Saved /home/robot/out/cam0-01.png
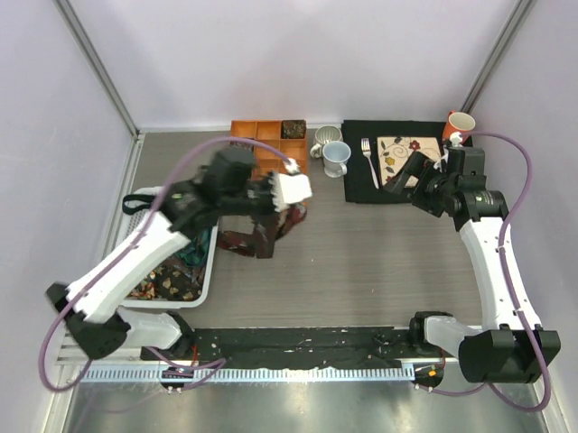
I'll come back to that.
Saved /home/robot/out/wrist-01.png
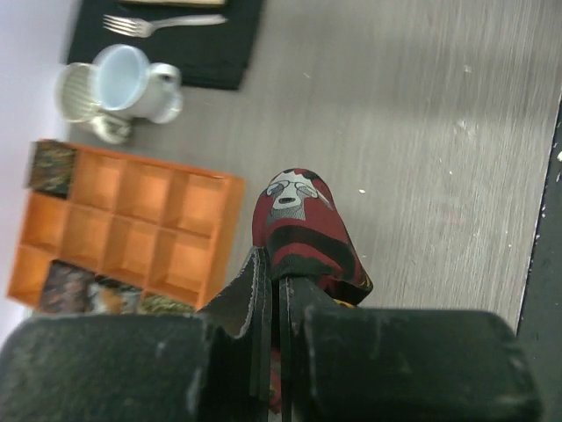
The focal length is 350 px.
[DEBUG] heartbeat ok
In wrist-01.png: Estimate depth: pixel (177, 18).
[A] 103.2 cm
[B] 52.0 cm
[B] 52.0 cm
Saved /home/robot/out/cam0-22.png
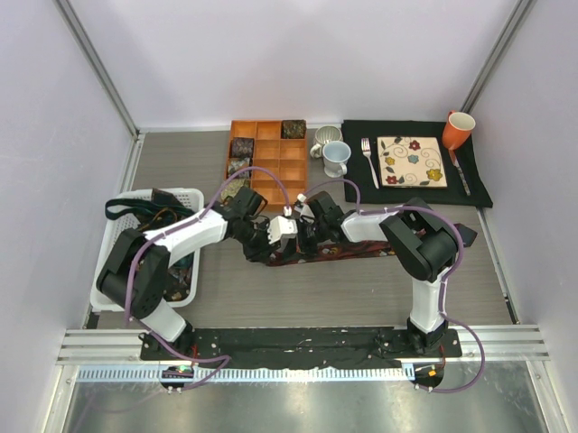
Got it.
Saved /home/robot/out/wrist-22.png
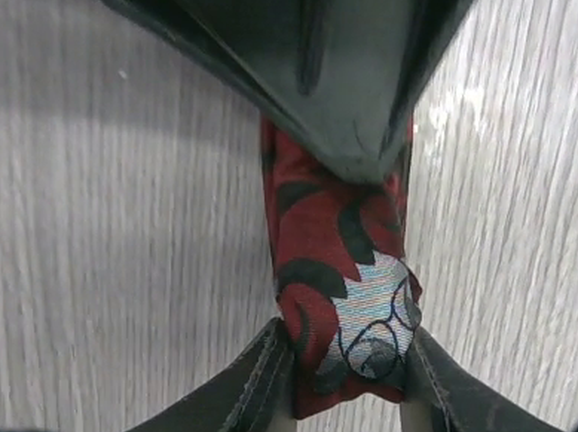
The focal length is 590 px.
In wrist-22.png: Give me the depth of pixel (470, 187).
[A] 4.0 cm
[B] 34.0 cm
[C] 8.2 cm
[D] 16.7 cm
[D] 16.7 cm
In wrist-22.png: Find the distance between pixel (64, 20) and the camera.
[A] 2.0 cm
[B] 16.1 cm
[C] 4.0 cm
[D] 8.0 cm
[B] 16.1 cm
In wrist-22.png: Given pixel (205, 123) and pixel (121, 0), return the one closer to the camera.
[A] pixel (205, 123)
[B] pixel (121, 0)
[B] pixel (121, 0)
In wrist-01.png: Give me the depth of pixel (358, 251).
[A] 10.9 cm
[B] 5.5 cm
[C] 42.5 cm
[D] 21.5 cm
[C] 42.5 cm
